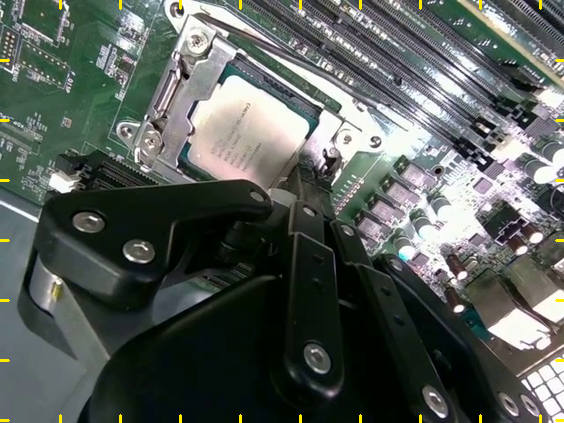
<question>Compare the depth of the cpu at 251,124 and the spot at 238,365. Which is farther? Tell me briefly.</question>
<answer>The cpu at 251,124 is further.</answer>
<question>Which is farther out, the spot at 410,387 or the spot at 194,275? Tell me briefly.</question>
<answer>Looks like the spot at 194,275.</answer>
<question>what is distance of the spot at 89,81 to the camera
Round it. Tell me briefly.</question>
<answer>It's about 15 centimetres away.</answer>
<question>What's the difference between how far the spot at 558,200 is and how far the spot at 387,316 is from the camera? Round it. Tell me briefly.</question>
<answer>I'd say 7 centimetres.</answer>
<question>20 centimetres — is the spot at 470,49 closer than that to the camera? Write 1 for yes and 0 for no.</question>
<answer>1</answer>
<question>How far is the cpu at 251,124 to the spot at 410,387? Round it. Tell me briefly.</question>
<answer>11 centimetres or so.</answer>
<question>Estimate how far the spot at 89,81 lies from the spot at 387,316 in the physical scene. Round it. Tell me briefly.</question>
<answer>Approximately 15 centimetres.</answer>
